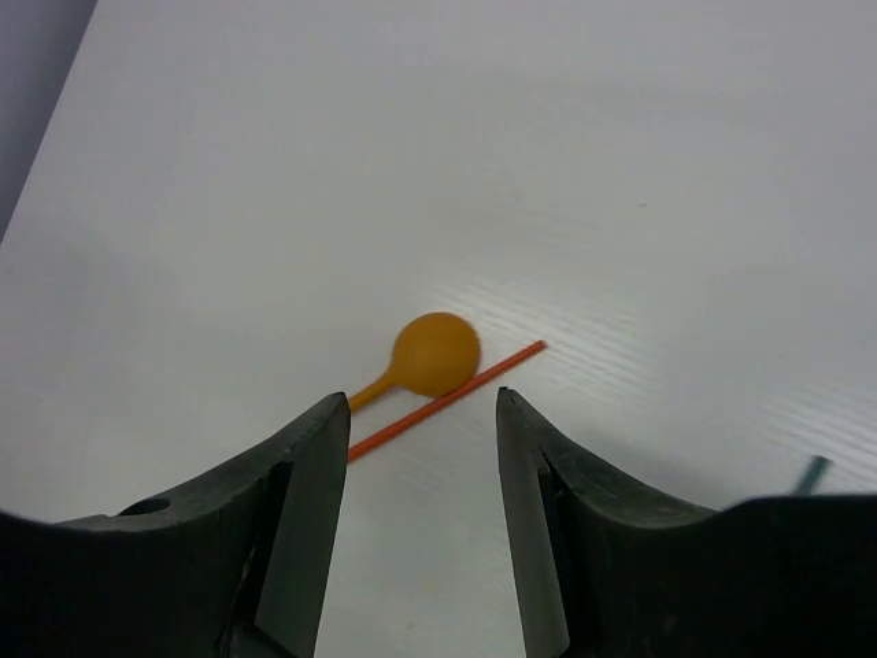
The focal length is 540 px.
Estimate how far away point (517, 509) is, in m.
0.112
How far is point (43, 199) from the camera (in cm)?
41.4
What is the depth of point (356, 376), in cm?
28.7
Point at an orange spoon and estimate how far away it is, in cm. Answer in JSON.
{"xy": [436, 350], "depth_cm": 25.9}
